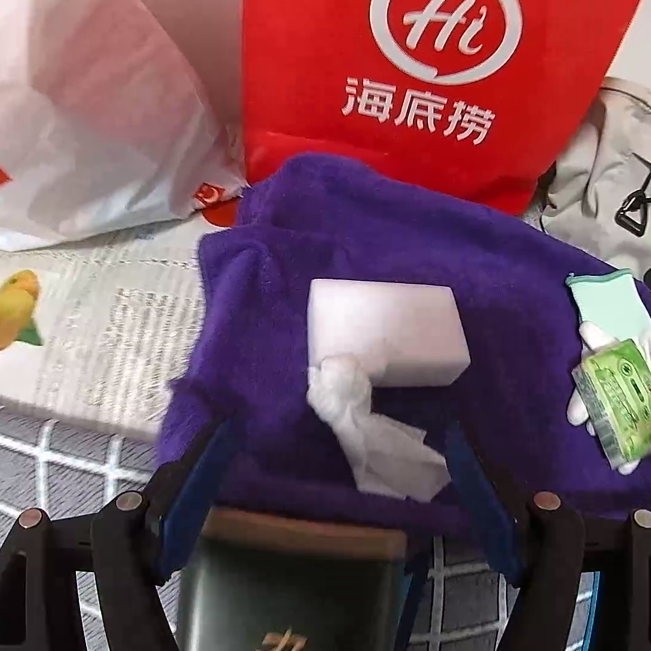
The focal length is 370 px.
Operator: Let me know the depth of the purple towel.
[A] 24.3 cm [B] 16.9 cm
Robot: A
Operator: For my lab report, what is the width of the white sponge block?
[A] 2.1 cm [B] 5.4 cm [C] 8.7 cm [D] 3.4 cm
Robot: B
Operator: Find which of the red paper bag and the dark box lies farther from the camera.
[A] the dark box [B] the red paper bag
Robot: B
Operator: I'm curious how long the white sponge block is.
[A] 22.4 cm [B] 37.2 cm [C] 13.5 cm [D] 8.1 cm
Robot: D
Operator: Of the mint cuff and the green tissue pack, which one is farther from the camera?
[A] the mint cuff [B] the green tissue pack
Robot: A
